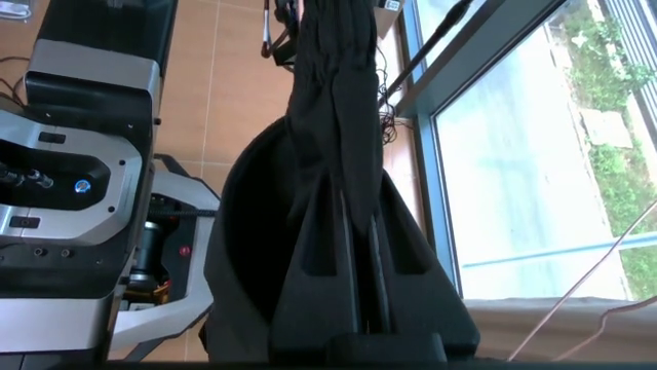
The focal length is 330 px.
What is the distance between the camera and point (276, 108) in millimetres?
1538

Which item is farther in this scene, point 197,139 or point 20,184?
point 197,139

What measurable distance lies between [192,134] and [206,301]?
75.1cm

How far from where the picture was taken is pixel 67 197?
39.3 cm

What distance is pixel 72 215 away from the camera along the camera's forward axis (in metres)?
0.38

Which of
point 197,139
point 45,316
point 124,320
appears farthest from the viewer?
point 197,139

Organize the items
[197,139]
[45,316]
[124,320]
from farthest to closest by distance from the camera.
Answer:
[197,139], [124,320], [45,316]

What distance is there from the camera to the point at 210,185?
4.503 feet

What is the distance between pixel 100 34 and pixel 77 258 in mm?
290

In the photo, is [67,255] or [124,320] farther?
[124,320]

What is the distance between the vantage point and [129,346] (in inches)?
34.46

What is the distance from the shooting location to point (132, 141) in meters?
0.44

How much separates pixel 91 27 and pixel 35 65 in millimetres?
86

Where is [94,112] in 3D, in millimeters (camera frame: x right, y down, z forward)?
(-303, -94, 427)

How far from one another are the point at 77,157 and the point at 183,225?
0.65 metres

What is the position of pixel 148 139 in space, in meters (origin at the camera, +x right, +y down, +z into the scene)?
(-0.248, -0.063, 0.455)

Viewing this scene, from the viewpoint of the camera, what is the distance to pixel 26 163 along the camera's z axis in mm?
383

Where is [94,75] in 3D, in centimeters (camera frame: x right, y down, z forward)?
(-29.2, -13.7, 41.1)

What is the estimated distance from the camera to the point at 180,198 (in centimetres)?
104.1

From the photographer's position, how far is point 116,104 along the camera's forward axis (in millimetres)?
426

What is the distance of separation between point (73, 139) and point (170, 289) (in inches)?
26.68

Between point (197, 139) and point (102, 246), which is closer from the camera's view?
point (102, 246)

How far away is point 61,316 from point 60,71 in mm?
288
